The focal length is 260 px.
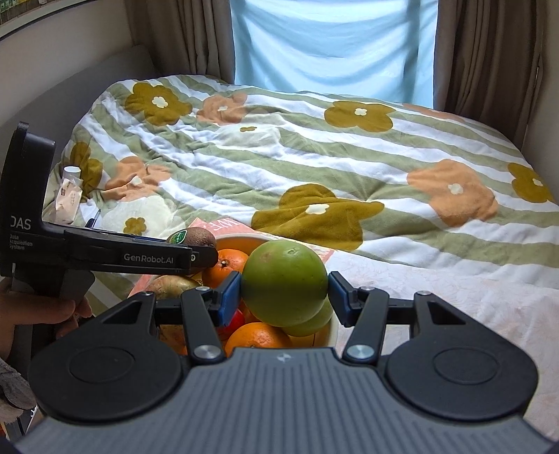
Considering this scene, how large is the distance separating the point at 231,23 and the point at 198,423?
5.180ft

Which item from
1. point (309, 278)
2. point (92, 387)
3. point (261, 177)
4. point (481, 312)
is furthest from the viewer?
point (261, 177)

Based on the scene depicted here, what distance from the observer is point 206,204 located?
67.2 centimetres

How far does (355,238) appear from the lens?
54.3 centimetres

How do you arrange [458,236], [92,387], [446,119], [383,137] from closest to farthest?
[92,387] → [458,236] → [383,137] → [446,119]

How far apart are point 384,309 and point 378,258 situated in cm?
45.2

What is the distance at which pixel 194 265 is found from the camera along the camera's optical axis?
0.611 ft

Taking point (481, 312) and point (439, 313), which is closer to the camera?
point (439, 313)

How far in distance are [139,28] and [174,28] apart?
10.88 inches

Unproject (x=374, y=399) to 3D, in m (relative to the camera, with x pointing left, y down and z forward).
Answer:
(-0.019, 0.037, 0.040)

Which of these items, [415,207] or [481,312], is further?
[415,207]

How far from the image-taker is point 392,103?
0.983m

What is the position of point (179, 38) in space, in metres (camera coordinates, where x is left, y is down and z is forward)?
(0.564, -0.970, 1.112)

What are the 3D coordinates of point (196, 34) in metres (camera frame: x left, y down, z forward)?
(0.463, -0.970, 1.103)

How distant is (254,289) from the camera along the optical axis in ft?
0.405

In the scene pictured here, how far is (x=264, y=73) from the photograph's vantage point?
1.357 meters

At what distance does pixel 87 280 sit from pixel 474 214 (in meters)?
0.762

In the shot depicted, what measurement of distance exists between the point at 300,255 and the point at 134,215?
63.9 cm

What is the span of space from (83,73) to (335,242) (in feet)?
4.367

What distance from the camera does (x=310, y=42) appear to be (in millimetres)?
1159

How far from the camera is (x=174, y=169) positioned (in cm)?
81.3

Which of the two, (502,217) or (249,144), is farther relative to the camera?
(249,144)

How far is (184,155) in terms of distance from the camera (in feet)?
2.828
